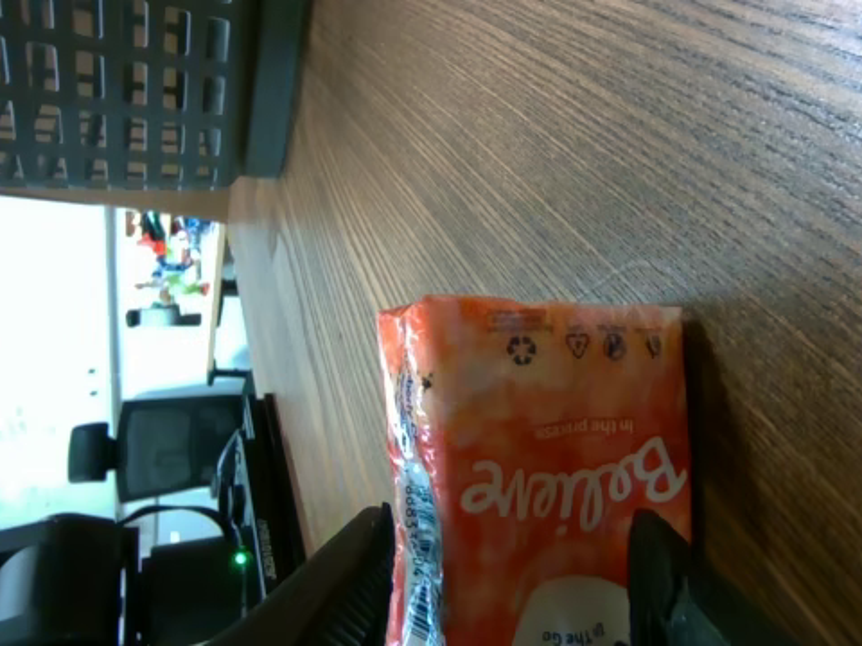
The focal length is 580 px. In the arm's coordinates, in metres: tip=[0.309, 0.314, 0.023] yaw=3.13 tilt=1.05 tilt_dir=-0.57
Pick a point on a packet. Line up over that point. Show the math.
Packet: at (537, 393)
Where the gripper would land: (508, 534)
Error right in the picture: about 0.008 m
Error up in the picture: about 0.023 m
Picture right, in the arm's axes = (cos(yaw), sin(yaw)) = (cos(3.13), sin(3.13)) = (-1.000, 0.012)
Picture up, in the arm's axes = (-sin(yaw), cos(yaw)) = (-0.012, -1.000)
Move = error right * picture right + error up * picture up = 0.008 * (-1.000, 0.012) + 0.023 * (-0.012, -1.000) = (-0.008, -0.023) m
Target = tip + move = (0.309, 0.314) + (-0.008, -0.023) = (0.301, 0.291) m
Length of the move = sqrt((-0.008)^2 + (-0.023)^2) = 0.024 m
Lined up to begin with (within 0.02 m)? 0.024 >= 0.02, so no
